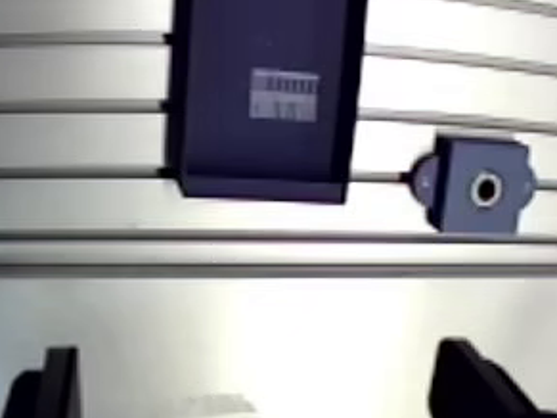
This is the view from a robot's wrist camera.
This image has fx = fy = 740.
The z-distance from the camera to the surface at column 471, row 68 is 58 cm.
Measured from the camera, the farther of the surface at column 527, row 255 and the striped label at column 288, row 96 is the surface at column 527, row 255.
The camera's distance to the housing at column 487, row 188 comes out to 59 cm.
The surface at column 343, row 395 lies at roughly 63 cm from the camera.
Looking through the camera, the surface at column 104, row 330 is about 56 cm away.
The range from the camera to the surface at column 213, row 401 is 60 cm.
